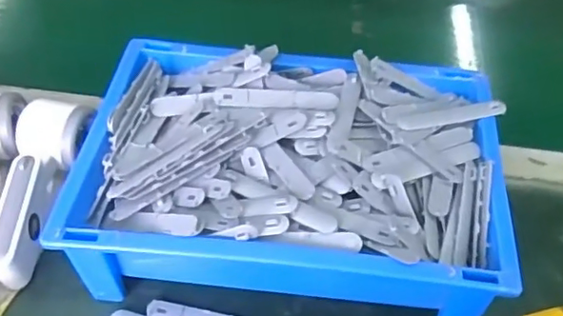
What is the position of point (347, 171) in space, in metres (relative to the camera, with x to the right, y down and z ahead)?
(0.047, 0.010, 0.410)

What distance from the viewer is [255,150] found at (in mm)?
424

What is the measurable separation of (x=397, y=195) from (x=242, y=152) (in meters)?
0.116

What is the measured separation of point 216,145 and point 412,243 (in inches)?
6.00

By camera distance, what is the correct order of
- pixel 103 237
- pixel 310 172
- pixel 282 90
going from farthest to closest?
pixel 282 90
pixel 310 172
pixel 103 237

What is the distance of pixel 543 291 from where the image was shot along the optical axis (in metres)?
0.441

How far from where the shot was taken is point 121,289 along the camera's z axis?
420 mm

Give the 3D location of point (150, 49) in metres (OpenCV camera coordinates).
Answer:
(-0.112, -0.093, 0.503)

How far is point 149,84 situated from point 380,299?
0.247 m

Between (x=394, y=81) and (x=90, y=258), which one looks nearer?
(x=90, y=258)

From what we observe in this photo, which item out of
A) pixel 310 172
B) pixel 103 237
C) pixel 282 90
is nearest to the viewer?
pixel 103 237

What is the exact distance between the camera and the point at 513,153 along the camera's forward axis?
0.534m

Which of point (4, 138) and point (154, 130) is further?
point (4, 138)

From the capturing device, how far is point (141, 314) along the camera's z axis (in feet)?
1.396

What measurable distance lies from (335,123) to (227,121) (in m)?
0.081

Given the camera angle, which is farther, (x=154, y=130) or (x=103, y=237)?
(x=154, y=130)

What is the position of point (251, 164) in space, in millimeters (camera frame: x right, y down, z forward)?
(-21, 5, 422)

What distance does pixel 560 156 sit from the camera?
21.05 inches

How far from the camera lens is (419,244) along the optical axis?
0.381 metres

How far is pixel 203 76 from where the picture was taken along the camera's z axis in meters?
0.476

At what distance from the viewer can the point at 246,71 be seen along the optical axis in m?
0.455

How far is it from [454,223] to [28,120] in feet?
1.166

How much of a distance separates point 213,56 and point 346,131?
0.471 feet
